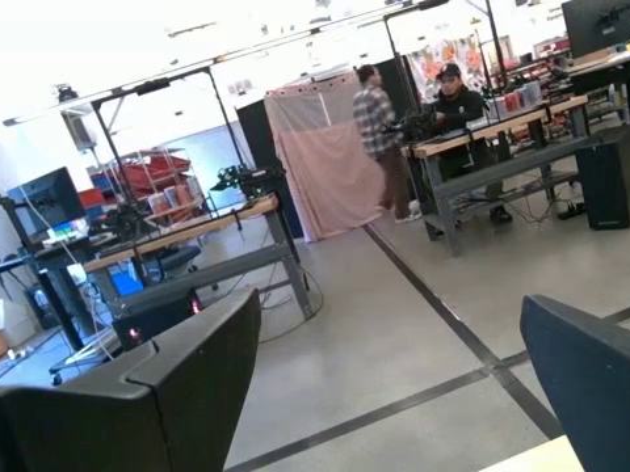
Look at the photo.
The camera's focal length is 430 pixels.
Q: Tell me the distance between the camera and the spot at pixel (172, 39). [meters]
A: 4.63
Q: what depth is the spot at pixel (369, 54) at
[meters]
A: 4.91
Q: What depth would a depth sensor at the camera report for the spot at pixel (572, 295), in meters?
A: 2.04
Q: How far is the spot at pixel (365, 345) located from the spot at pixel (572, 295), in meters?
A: 1.11
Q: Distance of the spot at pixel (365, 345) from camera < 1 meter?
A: No.
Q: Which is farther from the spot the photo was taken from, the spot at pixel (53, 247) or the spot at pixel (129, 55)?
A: spot at pixel (129, 55)
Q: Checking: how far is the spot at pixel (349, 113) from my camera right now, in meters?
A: 5.06
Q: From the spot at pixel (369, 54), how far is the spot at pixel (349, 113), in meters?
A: 0.70
